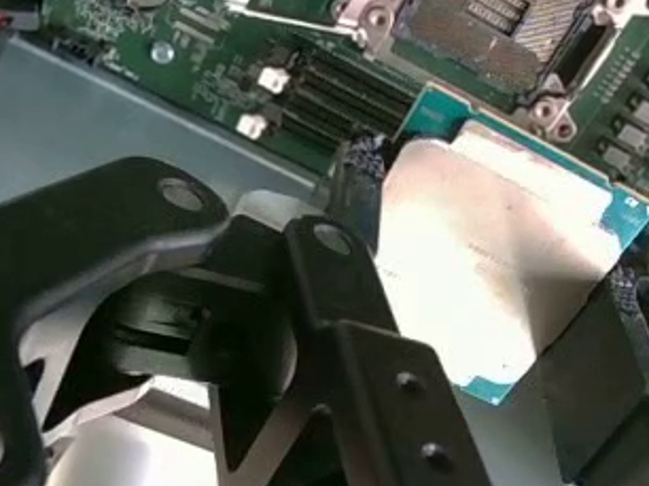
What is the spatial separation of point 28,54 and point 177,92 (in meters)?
0.053

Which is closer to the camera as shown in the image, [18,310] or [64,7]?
[18,310]

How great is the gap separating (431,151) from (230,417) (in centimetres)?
5.5

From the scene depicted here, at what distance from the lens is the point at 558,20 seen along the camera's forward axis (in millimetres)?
295

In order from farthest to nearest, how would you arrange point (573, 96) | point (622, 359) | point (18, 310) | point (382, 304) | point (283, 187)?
point (283, 187), point (573, 96), point (622, 359), point (382, 304), point (18, 310)

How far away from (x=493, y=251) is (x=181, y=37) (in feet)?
0.680

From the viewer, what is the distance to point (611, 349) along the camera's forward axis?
0.137 meters

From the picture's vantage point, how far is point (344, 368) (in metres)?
0.086

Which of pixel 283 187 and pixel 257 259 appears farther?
pixel 283 187

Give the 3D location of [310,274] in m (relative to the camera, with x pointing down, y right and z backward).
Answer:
(0.004, -0.002, -0.103)

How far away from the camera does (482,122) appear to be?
13.8 cm

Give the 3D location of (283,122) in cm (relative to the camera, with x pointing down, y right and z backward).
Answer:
(-4.5, -1.5, -32.5)

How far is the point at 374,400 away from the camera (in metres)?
0.081

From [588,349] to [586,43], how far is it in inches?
7.35

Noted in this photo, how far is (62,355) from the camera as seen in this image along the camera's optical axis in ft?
0.297

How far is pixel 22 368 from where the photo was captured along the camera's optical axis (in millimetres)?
74

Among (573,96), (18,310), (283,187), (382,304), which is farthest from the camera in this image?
(283,187)

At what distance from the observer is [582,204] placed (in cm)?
14.0

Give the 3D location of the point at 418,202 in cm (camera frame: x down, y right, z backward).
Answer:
(-0.7, 1.6, -14.2)

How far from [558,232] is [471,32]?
0.175m

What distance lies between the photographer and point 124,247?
0.307 feet

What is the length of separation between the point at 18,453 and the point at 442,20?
0.261 m

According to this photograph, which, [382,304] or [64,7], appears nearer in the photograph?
[382,304]
